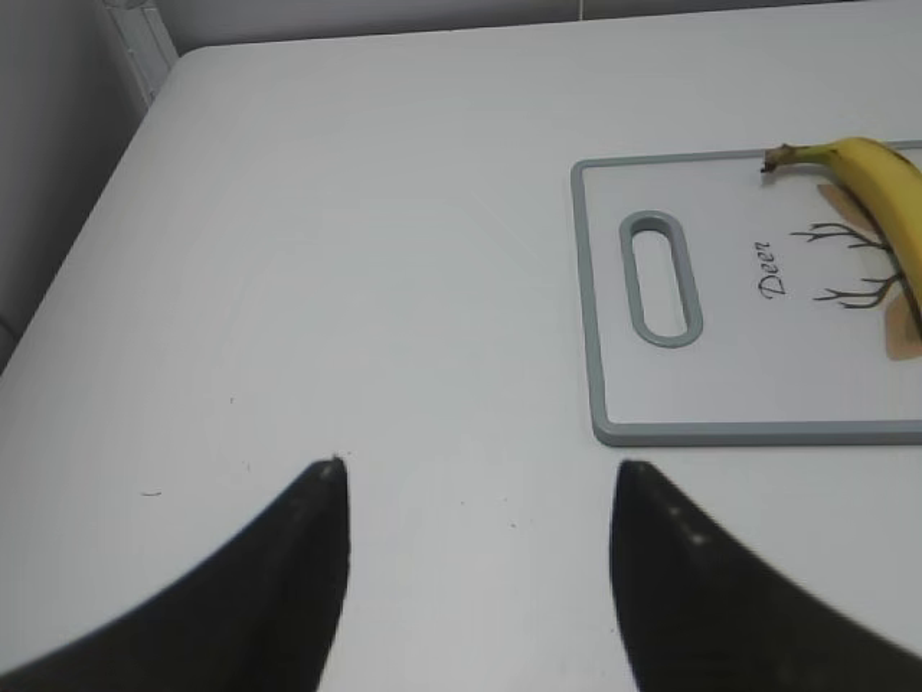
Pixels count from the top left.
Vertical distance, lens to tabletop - 34 centimetres.
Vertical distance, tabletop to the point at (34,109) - 5 centimetres.
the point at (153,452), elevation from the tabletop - 0 centimetres.
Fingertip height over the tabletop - 23 centimetres.
